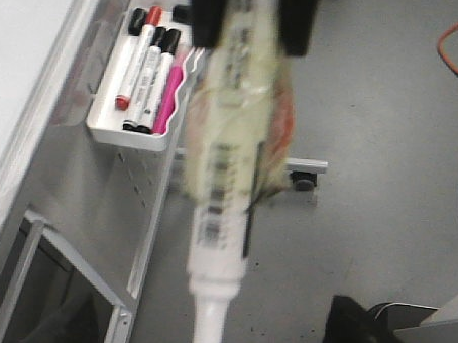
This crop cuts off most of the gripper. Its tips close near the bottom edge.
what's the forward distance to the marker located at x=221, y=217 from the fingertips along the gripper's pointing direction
0.9 cm
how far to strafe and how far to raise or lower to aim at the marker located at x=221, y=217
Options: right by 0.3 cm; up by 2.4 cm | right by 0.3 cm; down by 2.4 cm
right by 0.3 cm; up by 2.4 cm
